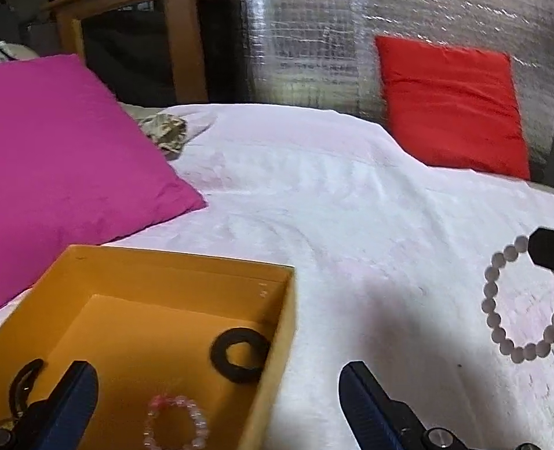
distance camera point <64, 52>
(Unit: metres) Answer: 0.813
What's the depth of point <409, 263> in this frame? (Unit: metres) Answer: 0.361
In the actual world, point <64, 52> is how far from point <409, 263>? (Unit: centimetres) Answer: 102.4
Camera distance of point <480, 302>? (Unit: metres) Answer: 0.304
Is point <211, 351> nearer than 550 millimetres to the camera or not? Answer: Yep.
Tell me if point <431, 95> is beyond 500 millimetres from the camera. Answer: Yep.
